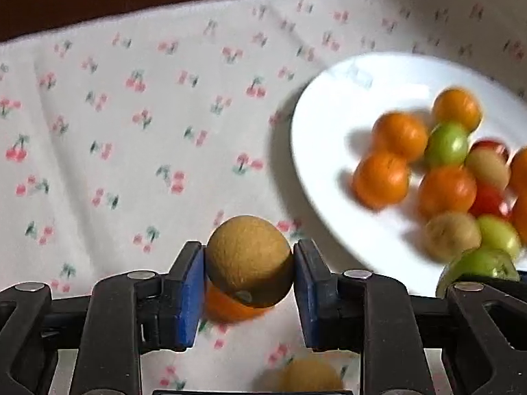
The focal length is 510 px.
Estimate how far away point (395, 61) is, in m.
0.357
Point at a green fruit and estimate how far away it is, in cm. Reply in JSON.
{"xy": [449, 143], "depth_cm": 28.4}
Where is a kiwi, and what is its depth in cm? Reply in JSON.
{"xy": [247, 257], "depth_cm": 14.0}
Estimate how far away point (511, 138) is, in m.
0.328
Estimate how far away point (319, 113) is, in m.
0.305
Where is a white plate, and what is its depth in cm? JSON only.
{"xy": [342, 103], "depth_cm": 31.9}
